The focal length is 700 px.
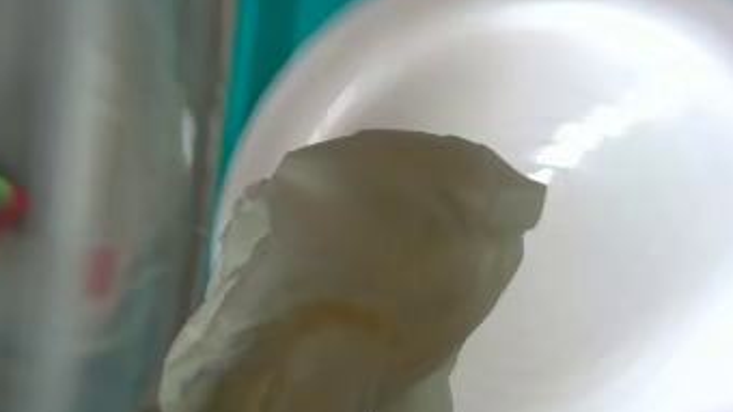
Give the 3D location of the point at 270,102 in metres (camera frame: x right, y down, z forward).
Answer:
(-0.028, -0.030, 0.199)

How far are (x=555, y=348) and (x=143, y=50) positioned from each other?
146mm

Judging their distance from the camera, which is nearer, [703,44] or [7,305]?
[703,44]

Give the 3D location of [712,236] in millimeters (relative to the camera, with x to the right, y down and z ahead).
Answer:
(99, 9, 205)

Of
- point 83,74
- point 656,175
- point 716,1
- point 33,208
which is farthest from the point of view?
point 33,208

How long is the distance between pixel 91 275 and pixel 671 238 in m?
0.160

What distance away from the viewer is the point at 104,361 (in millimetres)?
159

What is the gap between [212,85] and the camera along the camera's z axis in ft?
0.687

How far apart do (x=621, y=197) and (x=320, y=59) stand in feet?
0.317

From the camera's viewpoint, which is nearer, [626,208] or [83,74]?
[83,74]

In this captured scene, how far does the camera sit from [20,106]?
23.3 centimetres

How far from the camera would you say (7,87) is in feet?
0.763

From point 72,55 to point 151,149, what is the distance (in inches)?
1.81

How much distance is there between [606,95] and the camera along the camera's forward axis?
0.670ft

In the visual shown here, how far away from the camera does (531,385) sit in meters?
0.218

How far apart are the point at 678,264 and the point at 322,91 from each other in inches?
4.53

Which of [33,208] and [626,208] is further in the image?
[33,208]

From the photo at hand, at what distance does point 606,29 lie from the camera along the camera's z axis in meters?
0.197

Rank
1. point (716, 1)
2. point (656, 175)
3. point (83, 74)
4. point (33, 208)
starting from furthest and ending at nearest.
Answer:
point (33, 208) > point (656, 175) > point (716, 1) > point (83, 74)

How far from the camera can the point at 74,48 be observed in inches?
4.90

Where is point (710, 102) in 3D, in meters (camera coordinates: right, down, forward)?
(0.095, -0.029, 0.199)

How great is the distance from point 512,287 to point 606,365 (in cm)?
3.6

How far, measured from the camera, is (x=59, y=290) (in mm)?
131
